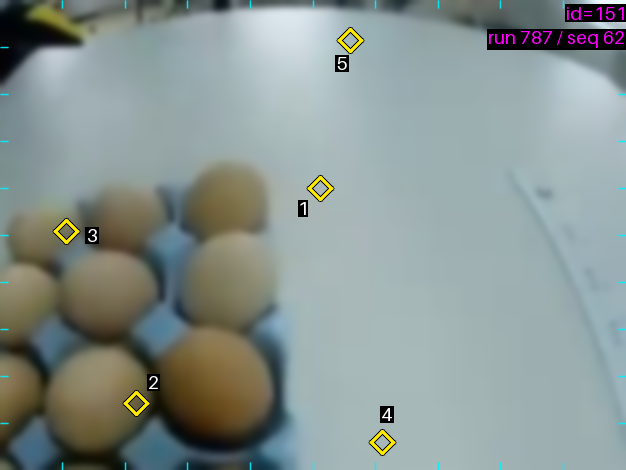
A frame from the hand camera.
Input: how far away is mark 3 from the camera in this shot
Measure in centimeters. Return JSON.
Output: {"answer_cm": 16.7}
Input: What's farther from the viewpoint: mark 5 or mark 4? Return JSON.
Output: {"answer": "mark 5"}
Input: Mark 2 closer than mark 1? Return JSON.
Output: {"answer": true}
